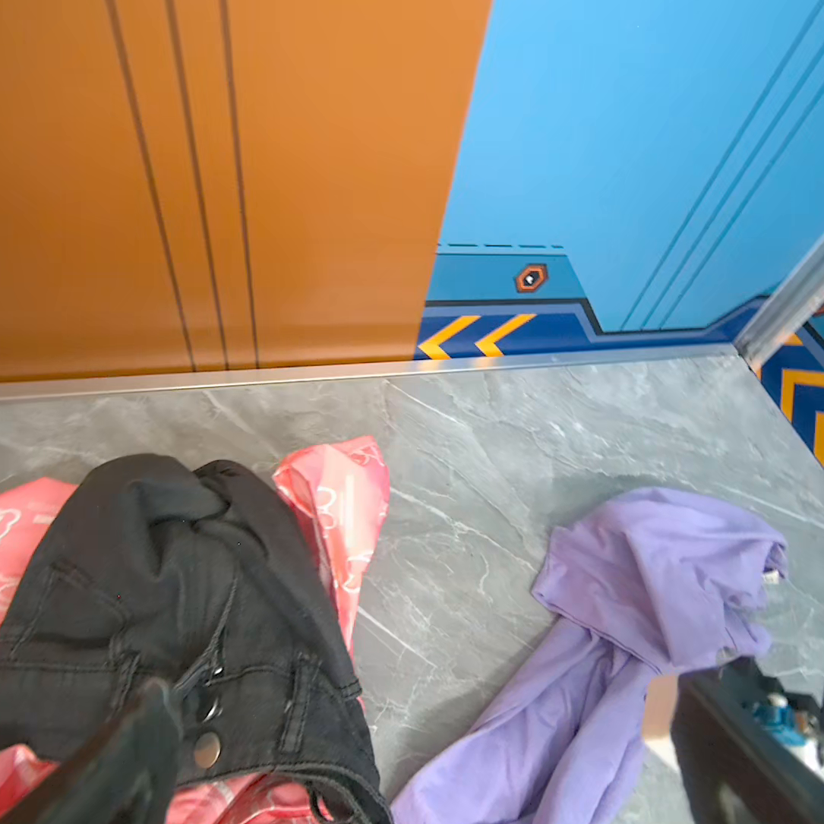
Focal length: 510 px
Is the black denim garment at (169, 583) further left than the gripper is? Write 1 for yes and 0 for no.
1
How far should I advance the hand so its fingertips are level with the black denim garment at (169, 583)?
19.6 cm
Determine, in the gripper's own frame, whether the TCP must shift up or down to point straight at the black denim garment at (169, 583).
down
